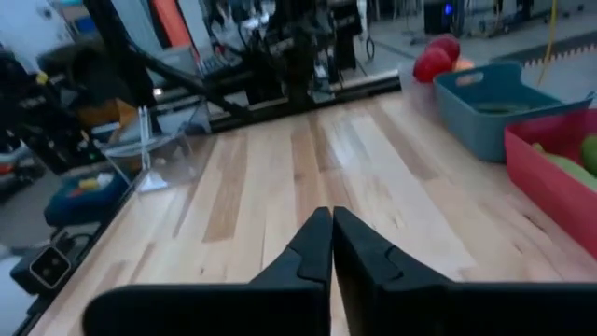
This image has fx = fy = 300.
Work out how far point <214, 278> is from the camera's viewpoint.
341 millimetres.
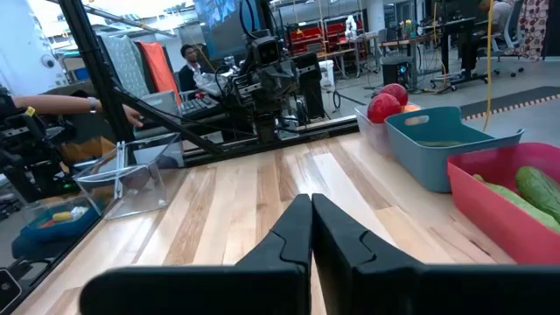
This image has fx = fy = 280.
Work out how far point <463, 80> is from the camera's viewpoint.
3415 millimetres.
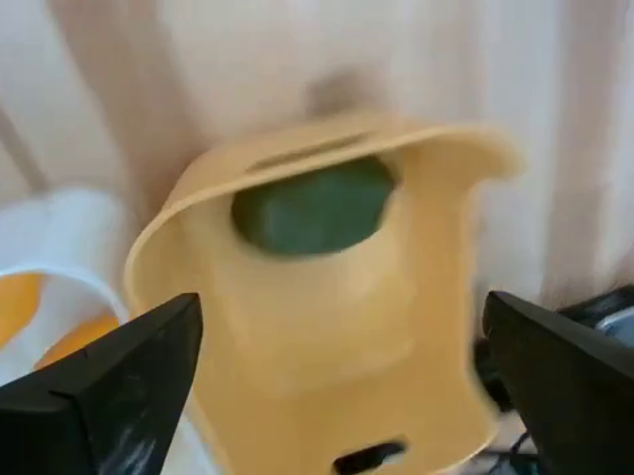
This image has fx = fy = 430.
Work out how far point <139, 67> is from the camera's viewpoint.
175 millimetres.
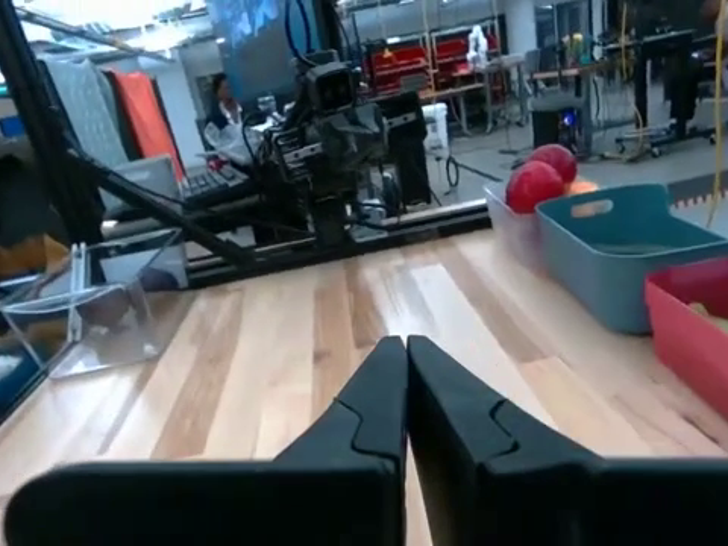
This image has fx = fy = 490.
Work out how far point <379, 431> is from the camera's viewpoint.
65 millimetres.
